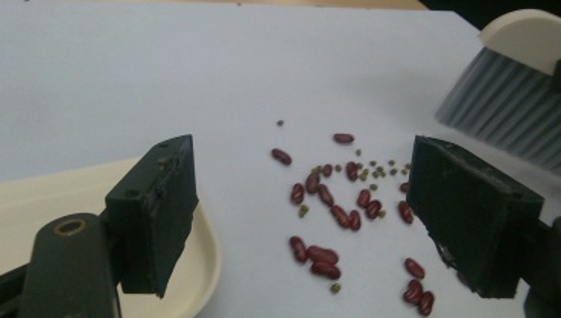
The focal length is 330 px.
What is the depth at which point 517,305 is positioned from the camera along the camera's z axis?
21.4cm

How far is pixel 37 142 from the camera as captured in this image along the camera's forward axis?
0.189 metres

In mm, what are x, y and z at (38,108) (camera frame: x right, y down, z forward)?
(-155, -32, 204)

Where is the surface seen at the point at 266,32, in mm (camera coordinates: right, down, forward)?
(-15, -133, 345)

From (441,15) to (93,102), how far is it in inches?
21.26

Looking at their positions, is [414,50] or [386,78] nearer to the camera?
[386,78]

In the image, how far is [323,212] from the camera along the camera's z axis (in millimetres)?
217

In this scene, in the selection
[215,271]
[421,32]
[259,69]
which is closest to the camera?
[215,271]

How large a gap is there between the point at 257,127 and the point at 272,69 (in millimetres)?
81

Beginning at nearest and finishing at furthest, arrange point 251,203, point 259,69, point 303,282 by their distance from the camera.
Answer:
point 303,282
point 251,203
point 259,69

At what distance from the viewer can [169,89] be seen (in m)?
0.249

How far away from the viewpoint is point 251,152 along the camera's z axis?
0.760 feet

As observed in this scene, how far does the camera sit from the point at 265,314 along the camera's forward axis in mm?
166

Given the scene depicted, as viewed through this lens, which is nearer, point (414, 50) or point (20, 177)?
point (20, 177)

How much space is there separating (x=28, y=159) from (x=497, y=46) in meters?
0.306

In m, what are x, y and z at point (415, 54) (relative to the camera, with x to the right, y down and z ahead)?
(0.170, -0.132, 0.417)

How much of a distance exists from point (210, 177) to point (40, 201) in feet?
0.300

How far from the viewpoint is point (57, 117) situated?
0.203 metres

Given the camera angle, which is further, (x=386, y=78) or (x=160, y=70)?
(x=386, y=78)

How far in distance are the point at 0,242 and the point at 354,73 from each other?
30.9 centimetres

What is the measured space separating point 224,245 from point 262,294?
1.29 inches

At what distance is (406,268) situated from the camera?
0.679ft

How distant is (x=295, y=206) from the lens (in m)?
0.214
